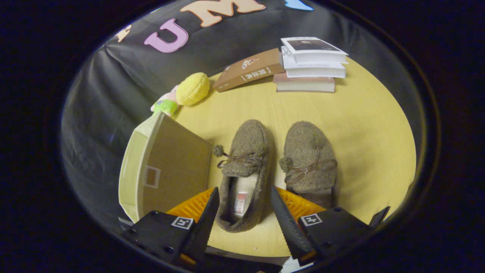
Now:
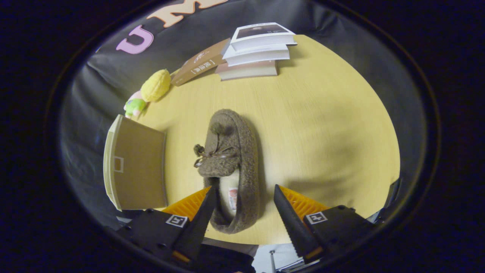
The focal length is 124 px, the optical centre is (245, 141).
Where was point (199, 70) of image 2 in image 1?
[251, 77]
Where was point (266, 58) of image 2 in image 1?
[325, 75]
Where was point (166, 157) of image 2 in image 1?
[210, 169]
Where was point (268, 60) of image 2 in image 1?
[327, 76]
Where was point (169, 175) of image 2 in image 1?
hidden
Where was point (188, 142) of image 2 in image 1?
hidden
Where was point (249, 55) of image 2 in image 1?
[310, 69]
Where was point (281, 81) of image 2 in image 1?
[339, 99]
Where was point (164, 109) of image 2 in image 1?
[204, 114]
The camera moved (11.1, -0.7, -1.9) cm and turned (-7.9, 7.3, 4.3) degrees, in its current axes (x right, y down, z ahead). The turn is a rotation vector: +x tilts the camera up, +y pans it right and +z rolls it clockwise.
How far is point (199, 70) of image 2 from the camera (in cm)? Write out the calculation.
Match in image 1: (251, 77)
Lens distortion: too large to triangulate
Depth by eye ≈ 33.6 cm
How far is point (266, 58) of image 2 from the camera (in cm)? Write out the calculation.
Match in image 1: (325, 75)
Lens distortion: too large to triangulate
Depth by eye ≈ 24.5 cm
